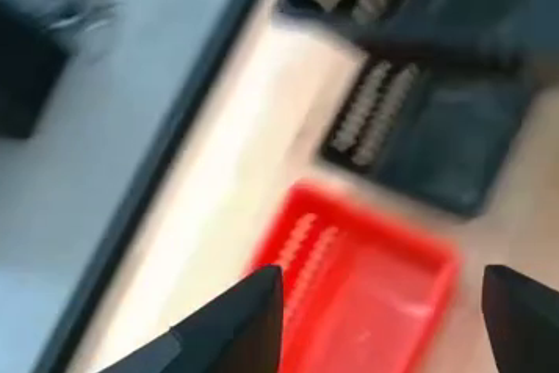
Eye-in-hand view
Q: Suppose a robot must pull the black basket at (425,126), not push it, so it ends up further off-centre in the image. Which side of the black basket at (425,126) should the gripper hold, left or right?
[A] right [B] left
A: A
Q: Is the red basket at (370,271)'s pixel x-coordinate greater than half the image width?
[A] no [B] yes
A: B
